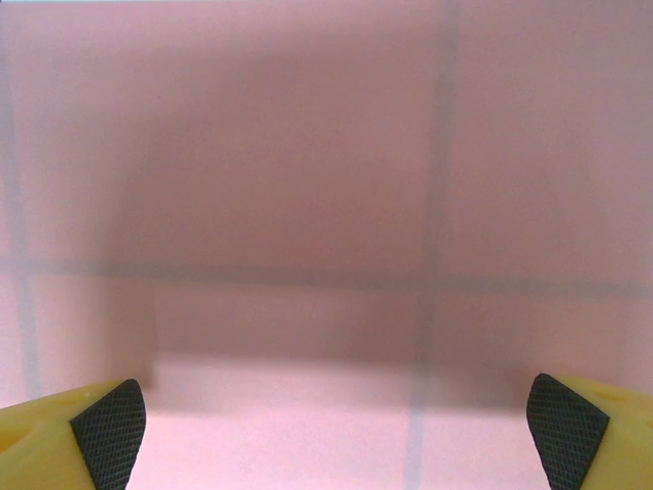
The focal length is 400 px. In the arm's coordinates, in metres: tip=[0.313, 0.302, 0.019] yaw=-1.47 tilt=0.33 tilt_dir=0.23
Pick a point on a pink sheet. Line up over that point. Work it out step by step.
Pink sheet: at (327, 184)
Spot straight below the gripper: (336, 381)
Offset right in the image ≈ -0.001 m
Offset up in the image ≈ 0.048 m
Image right, in the arm's axes = (cos(yaw), sin(yaw)) = (cos(-1.47), sin(-1.47)) = (0.101, -0.995)
Image up, in the arm's axes = (-sin(yaw), cos(yaw)) = (0.995, 0.101)
Move = offset right × image right + offset up × image up = -0.001 × (0.101, -0.995) + 0.048 × (0.995, 0.101) = (0.048, 0.006) m
New position = tip + move = (0.313, 0.302) + (0.048, 0.006) = (0.361, 0.308) m
Length of the move = √(0.048² + 0.006²) = 0.048 m
Lined up before moving (within 0.02 m)? 0.048 ≥ 0.02, so no
